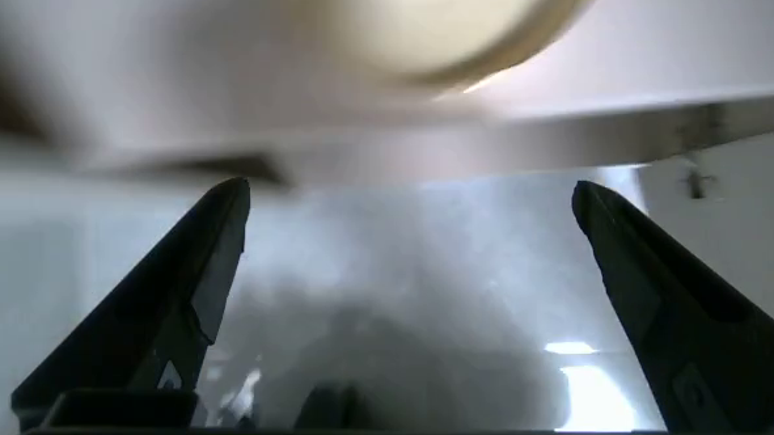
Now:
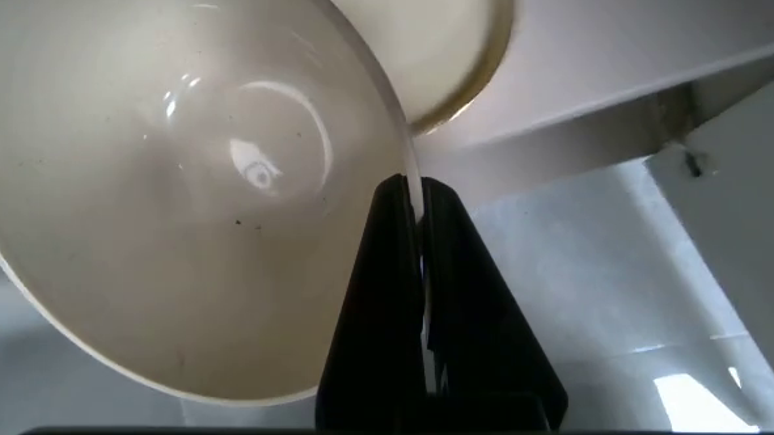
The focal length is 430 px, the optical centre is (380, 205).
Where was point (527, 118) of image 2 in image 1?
[569, 101]
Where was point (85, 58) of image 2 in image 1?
out of view
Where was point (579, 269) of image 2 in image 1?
[537, 262]
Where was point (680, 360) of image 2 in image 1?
[611, 367]
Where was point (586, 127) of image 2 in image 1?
[585, 119]
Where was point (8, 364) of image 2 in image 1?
out of view
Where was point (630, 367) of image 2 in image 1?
[565, 367]
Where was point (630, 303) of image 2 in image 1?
[579, 305]
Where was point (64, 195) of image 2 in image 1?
out of view
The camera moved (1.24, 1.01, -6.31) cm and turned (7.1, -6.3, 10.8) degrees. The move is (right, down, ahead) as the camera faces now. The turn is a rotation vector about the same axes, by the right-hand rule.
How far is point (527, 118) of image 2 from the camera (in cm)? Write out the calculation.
Same point in image 1: (569, 101)
Lens distortion: small
Without the rotation = (569, 101) rotated by (-7.1, 6.3, -10.8) degrees = (603, 113)
Parallax in x = 603 - 527 = 76 px
Pixels from centre = 603 - 380 = 223 px
Depth = (focal length * move right - pixels from centre * move ahead) / parallax = (430 * 1.24 - 223 * (-6.31)) / 76 = (533.2 - (-1407.13)) / 76 = 1940.33 / 76 = 25.5 cm
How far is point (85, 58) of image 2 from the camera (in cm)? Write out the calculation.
Same point in image 1: out of view, so can't triangulate
Estimated depth ~ 17.5 cm
